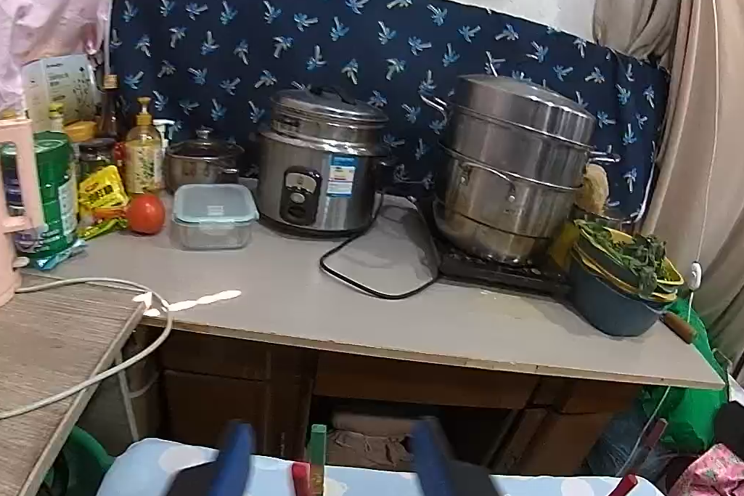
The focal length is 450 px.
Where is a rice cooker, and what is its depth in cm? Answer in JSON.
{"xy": [322, 156], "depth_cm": 75.3}
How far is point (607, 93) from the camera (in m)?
0.863
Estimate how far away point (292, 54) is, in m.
0.903
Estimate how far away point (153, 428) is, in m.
0.846
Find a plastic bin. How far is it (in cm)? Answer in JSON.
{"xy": [210, 215], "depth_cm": 72.7}
